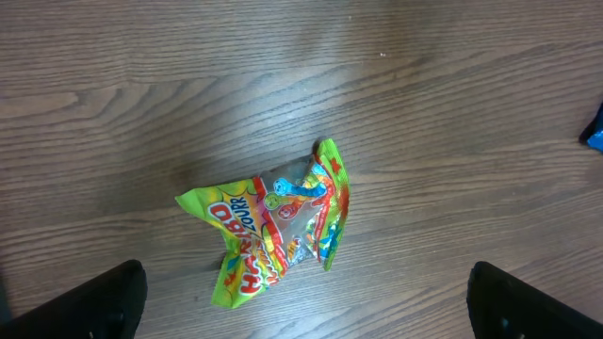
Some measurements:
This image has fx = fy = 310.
Prompt: Find the left/right offset of the colourful snack bag at pixel column 277, row 212 relative to the tips of the gripper. I need it in inches. A rough figure will do.
Response: 1 to the left

Prompt: I need the approach-axis distance from the fingertips to the colourful snack bag at pixel column 277, row 212. I need it in inches. A rough figure will do. Number only.
Response: 7

